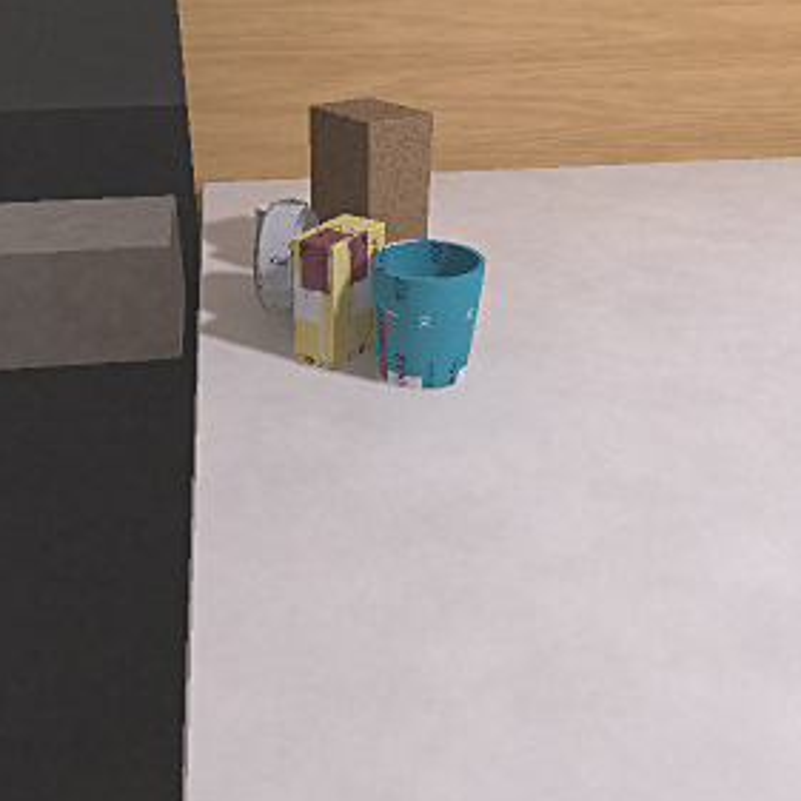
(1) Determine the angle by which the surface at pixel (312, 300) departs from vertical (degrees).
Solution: 0 deg
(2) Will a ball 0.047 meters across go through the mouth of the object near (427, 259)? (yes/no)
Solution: yes
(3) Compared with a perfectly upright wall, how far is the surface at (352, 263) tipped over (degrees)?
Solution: 0 deg
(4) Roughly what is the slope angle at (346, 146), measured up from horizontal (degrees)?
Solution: 90 deg
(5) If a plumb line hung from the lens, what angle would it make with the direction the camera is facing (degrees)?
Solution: 60 deg
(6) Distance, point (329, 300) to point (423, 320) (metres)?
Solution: 0.069 meters
